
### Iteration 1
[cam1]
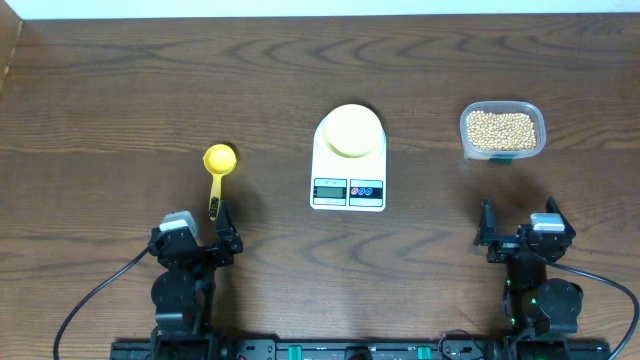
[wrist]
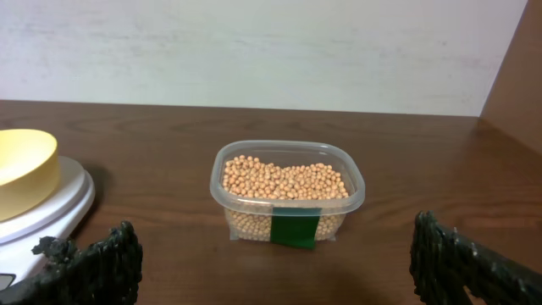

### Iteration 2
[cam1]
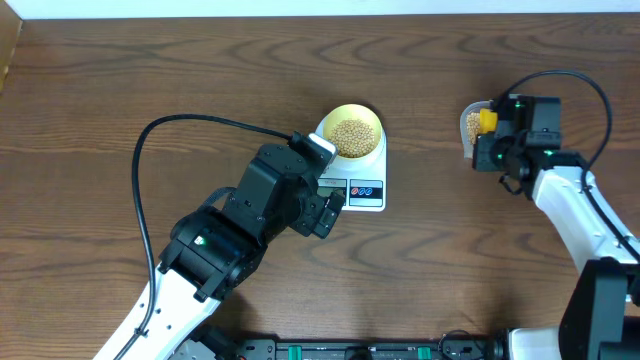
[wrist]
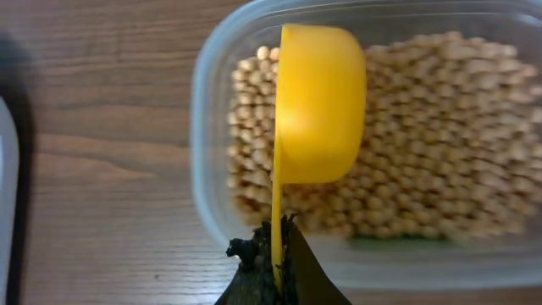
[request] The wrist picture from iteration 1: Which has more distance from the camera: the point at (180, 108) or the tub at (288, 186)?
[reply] The point at (180, 108).
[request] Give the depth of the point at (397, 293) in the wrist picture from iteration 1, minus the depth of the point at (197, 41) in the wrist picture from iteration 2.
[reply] 6.8 centimeters.
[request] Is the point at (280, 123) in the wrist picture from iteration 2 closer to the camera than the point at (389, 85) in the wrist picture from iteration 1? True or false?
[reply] True.
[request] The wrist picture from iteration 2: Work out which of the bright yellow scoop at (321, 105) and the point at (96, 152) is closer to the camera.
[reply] The bright yellow scoop at (321, 105).
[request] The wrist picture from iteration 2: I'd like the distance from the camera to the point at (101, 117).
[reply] 19.4 centimeters.
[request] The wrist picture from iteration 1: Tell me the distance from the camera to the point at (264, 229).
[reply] 28.3 centimeters.
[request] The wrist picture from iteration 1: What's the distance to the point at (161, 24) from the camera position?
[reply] 52.0 centimeters.
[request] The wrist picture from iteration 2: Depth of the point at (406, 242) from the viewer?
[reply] 11.7 centimeters.
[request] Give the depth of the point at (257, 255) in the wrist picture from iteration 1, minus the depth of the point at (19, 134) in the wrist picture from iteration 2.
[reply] 9.3 centimeters.
